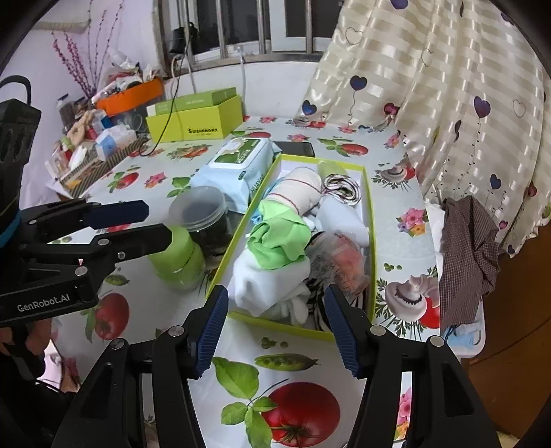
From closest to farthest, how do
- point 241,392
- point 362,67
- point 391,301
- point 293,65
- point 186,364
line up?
1. point 186,364
2. point 241,392
3. point 391,301
4. point 362,67
5. point 293,65

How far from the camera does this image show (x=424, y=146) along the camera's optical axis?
463 millimetres

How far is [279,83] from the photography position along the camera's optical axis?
20.11 inches

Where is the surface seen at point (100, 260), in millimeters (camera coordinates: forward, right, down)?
(82, -91, 14)

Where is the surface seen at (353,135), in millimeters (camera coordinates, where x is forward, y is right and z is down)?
(510, 216, -271)

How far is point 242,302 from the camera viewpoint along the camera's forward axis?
0.163 meters

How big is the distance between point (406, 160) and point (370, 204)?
0.177 meters

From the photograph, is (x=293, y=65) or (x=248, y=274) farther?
(x=293, y=65)

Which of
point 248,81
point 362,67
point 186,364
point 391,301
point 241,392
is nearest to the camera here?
point 186,364

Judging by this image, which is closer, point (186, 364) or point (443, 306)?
point (186, 364)

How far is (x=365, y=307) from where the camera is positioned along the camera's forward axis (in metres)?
0.179

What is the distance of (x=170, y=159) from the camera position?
45.6cm

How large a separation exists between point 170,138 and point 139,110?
0.262m

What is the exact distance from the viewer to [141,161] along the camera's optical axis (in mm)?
473

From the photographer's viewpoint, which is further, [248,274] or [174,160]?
[174,160]

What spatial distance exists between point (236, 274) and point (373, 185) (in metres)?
0.299

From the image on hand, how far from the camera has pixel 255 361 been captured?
170 mm

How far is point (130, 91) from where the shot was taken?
46.7 cm

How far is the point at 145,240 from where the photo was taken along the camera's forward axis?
0.115 metres

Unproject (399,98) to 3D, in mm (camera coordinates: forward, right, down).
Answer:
(391, 319, -347)

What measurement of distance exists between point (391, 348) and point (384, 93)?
569 mm

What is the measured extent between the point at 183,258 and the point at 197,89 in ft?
2.283

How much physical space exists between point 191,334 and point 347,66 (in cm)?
60.1
